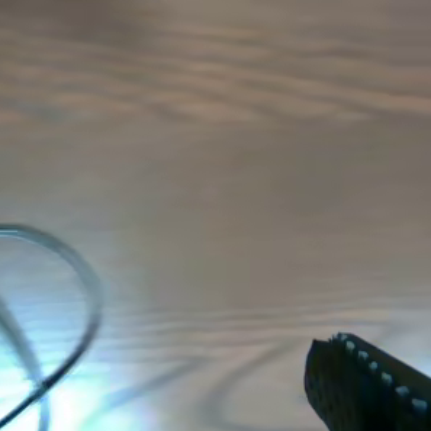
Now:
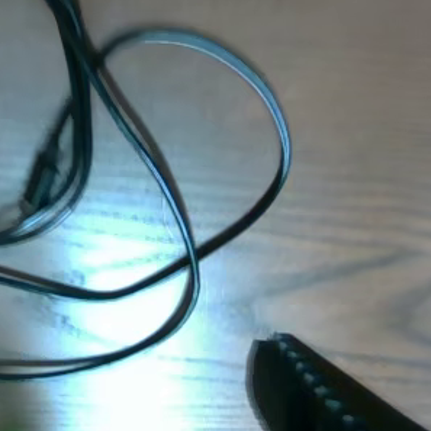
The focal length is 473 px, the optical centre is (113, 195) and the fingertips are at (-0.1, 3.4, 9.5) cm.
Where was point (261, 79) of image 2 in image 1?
[71, 252]
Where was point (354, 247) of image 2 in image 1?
[162, 362]
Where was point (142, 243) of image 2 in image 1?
[1, 384]
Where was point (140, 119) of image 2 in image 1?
out of view
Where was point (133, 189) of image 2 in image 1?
out of view
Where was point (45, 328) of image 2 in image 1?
out of view
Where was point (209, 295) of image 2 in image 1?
[61, 420]
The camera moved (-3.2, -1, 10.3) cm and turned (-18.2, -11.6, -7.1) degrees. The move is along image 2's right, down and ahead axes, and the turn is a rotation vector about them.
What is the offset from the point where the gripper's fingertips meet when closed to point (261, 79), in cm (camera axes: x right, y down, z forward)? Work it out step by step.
In image 1: (71, 252)
Lens distortion: small
Without the rotation = (71, 252) rotated by (18.2, 11.6, 7.1) degrees = (170, 100)
Disparity in x = 170 - 261 = -91 px
Pixels from centre = 170 - 113 = 57 px
Depth = (focal length · move right - pixels from centre · move ahead) / disparity = (473 · (-3.2) - 57 · 10.3) / (-91) = (-1513.6 - 587.1) / (-91) = -2100.7 / (-91) = 23.1 cm
Right of the camera = (x - centre x) · depth / focal length = (261 - 113) · 23.1 / 473 = 7.2 cm
Down from the camera = (y - centre y) · depth / focal length = (79 - 195) · 23.1 / 473 = -5.7 cm
Offset = (right, down, depth) - fingertips = (7.2, -5.7, 23.1) - (-0.1, 3.4, 9.5) = (7.3, -9.1, 13.6) cm
Between the fingers? no
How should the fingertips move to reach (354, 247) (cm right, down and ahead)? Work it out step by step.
In image 1: (162, 362)
Lens distortion: small
Without the rotation = (162, 362) rotated by (18.2, 11.6, 7.1) degrees = (245, 219)
Disparity in x = 245 - 354 = -109 px
Pixels from centre = 245 - 113 = 132 px
Depth = (focal length · move right - pixels from centre · move ahead) / disparity = (473 · (-3.2) - 132 · 10.3) / (-109) = (-1513.6 - 1359.6) / (-109) = -2873.2 / (-109) = 26.4 cm
Right of the camera = (x - centre x) · depth / focal length = (354 - 113) · 26.4 / 473 = 13.5 cm
Down from the camera = (y - centre y) · depth / focal length = (247 - 195) · 26.4 / 473 = 2.9 cm
Offset = (right, down, depth) - fingertips = (13.5, 2.9, 26.4) - (-0.1, 3.4, 9.5) = (13.6, -0.5, 16.9) cm
Between the fingers? no
